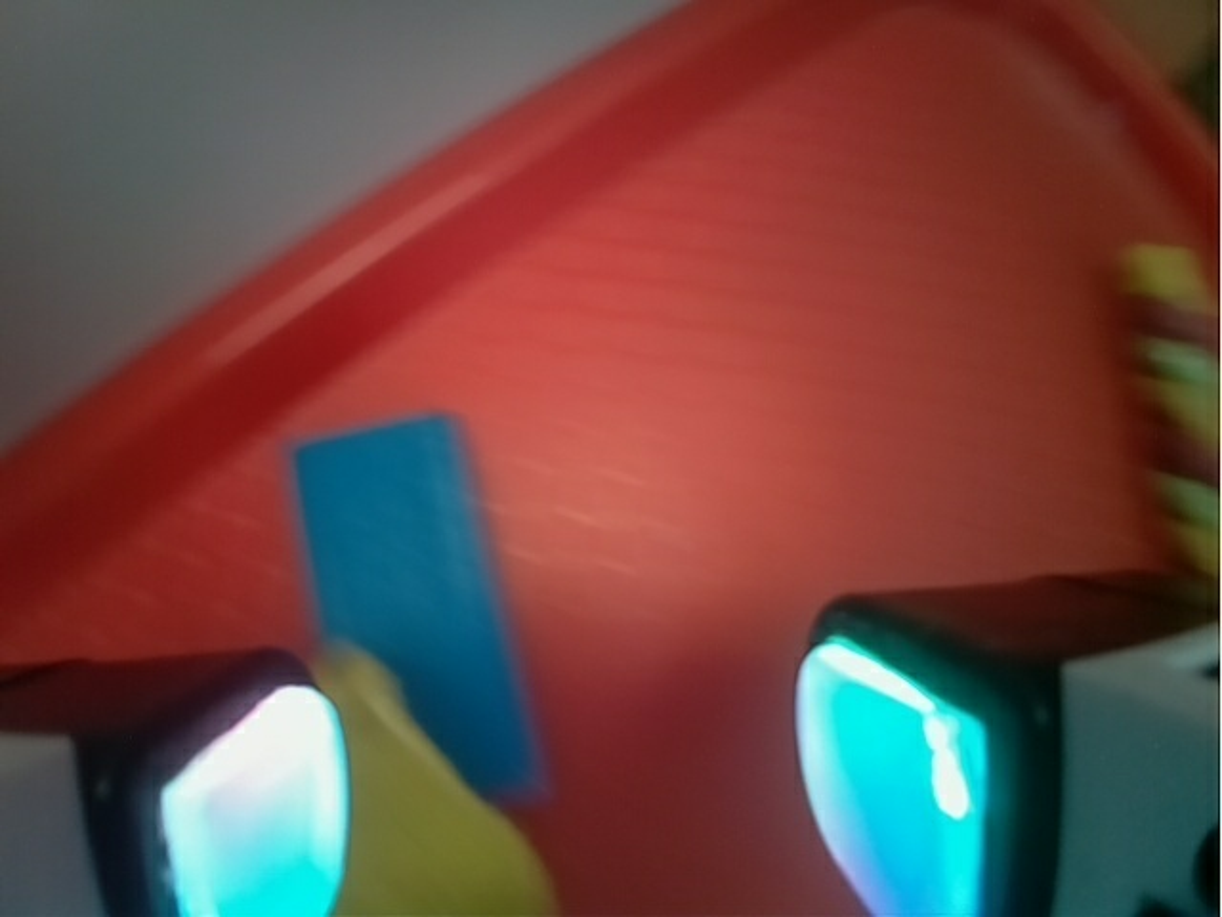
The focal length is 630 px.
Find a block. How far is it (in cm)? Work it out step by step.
Position in the image: (421, 595)
Edges: (365, 431), (445, 751)
Size in the image = sqrt((445 - 365)**2 + (751 - 431)**2) = 330 px
Actual size ~ 5.5 cm
Depth = focal length * actual size / size in the image = 630 * 5.5 / 330 = 10.5 cm
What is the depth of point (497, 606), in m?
0.107
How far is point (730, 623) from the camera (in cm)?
11.2
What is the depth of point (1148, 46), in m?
0.130
